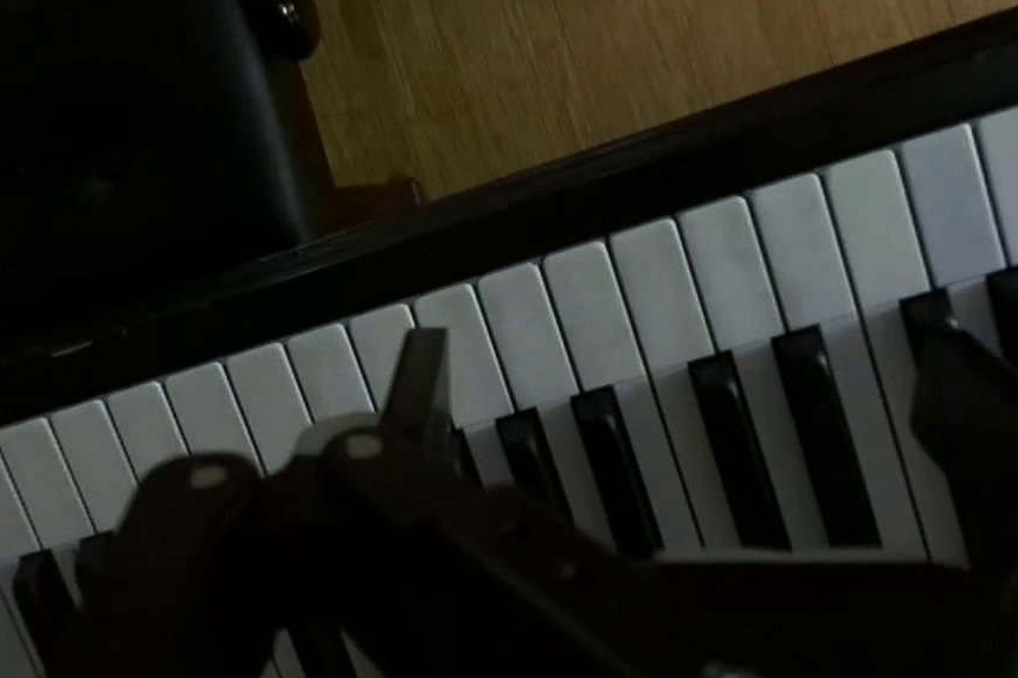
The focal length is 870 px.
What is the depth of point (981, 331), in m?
0.278
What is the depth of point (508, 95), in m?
1.034
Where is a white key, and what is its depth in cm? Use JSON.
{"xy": [579, 266], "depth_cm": 28.8}
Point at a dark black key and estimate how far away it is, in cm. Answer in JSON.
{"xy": [799, 349], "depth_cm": 28.1}
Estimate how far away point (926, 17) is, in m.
0.965
